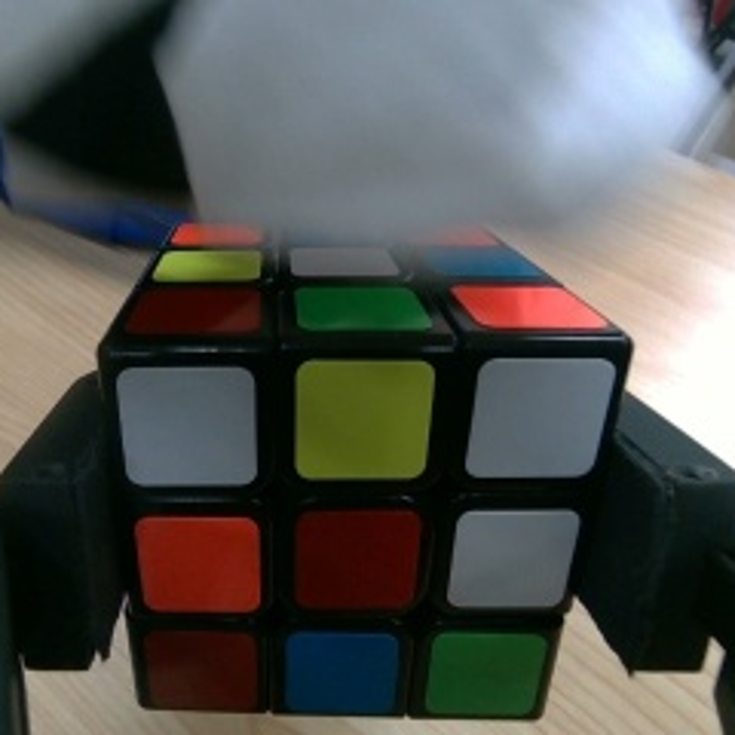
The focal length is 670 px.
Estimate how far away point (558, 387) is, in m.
0.069
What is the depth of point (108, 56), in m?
0.063
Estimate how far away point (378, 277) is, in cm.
8.4
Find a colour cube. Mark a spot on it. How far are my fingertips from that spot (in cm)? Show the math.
Where the fingertips would meet: at (335, 406), depth ≈ 11.2 cm
Colour cube: at (362, 390), depth ≈ 6.9 cm
Forward = object depth − fingertip depth = 6.9 − 11.2 = -4.3 cm
Right of the fingertips ≈ -0.1 cm
Down from the fingertips ≈ -0.4 cm
Straight-line distance = √(forward² + right² + down²) = √((-4.3)² + (-0.1)² + (-0.4)²) = 4.3 cm
